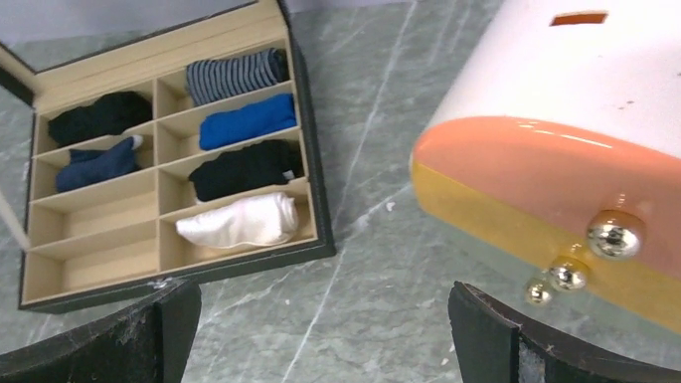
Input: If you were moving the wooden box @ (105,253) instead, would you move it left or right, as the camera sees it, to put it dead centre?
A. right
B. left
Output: A
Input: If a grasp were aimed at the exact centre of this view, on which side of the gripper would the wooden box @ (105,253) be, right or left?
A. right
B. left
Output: B
